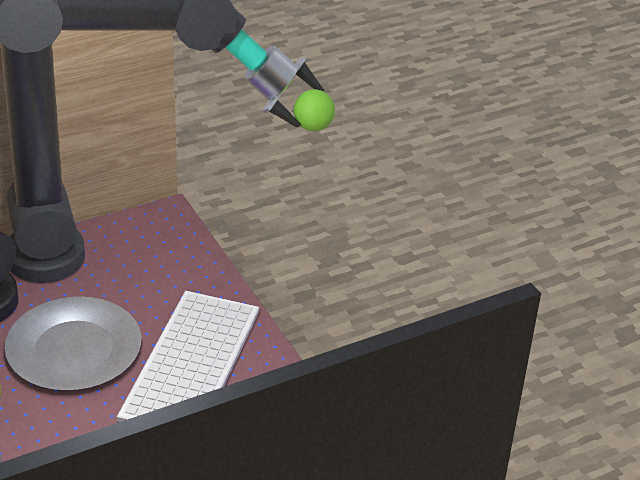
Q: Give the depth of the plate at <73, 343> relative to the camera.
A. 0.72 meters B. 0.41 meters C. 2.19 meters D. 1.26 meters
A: C
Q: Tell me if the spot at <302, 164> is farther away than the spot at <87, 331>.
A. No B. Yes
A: B
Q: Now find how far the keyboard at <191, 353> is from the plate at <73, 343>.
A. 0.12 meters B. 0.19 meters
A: B
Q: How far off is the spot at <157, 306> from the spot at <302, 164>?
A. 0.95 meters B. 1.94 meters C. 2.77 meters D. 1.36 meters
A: B
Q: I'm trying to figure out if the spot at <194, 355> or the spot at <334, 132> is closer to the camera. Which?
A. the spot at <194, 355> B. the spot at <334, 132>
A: A
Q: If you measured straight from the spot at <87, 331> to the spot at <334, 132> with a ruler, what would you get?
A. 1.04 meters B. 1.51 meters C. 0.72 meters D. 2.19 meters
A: D
